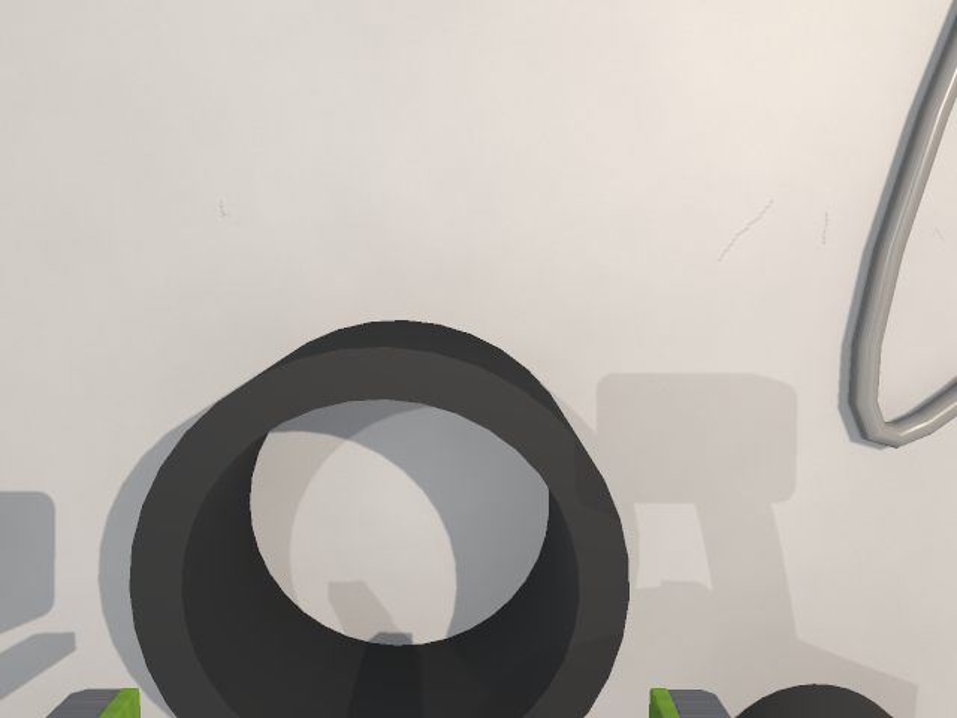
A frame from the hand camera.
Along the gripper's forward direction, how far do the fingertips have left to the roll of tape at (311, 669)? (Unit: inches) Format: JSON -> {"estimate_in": 2.7}
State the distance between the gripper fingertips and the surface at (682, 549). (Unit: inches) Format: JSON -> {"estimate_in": 4.4}
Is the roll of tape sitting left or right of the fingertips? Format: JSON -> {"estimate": "left"}
